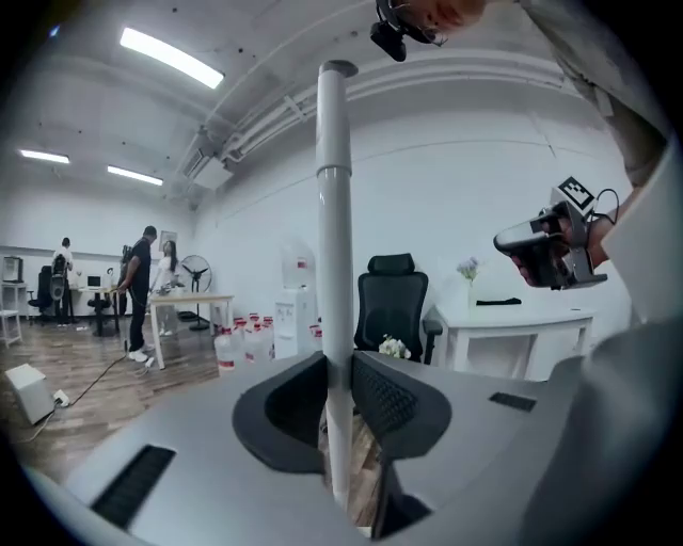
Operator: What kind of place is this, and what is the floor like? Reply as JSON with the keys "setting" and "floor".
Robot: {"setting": "indoor office or workshop room", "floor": "wood-look planks"}
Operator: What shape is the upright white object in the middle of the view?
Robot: It is a long, thin cylinder, like a pole or tube.
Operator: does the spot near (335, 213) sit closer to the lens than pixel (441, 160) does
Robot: Yes.
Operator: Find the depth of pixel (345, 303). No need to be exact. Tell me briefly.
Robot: Pixel (345, 303) is at a depth of 98 millimeters.
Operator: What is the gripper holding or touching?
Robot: Its two black fingertips are closed around an upright white pole.
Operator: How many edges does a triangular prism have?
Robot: A triangular prism has nine edges.
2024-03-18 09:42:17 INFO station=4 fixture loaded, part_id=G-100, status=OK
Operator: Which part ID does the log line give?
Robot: G-100
